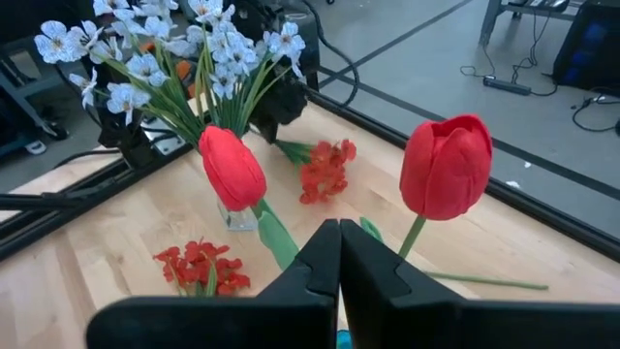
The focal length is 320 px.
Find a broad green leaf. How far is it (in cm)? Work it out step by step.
Location: (274, 236)
Opposite edges: (265, 245), (286, 230)
Apparent span = sqrt((286 - 265)^2 + (245 - 230)^2) = 26 px
Physical span: about 1.3 cm
Depth = focal length * physical span / apparent span = 320 * 1.3 / 26 = 16.0 cm
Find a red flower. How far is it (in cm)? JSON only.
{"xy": [449, 150], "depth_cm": 11.4}
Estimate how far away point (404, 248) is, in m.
0.17
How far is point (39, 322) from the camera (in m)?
0.43
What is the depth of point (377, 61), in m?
2.60
